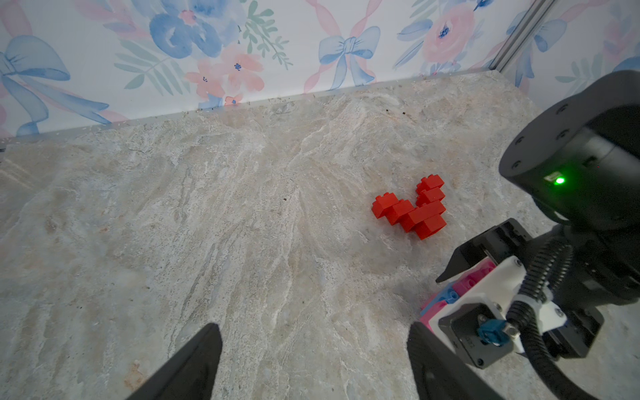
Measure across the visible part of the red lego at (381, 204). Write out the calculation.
True size ≈ 4.3 cm
Edges: (373, 212), (393, 193)
Size in pixels = sqrt((393 - 373)^2 + (212 - 193)^2) = 28 px
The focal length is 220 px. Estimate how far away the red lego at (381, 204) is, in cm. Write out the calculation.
Distance = focal length * true size / size in pixels = 220 * 4.3 / 28 = 33.8 cm
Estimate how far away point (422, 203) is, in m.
0.379
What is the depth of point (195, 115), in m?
0.440
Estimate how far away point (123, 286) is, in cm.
28.7
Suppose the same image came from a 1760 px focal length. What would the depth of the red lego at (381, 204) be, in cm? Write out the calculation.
Distance = focal length * true size / size in pixels = 1760 * 4.3 / 28 = 270.3 cm
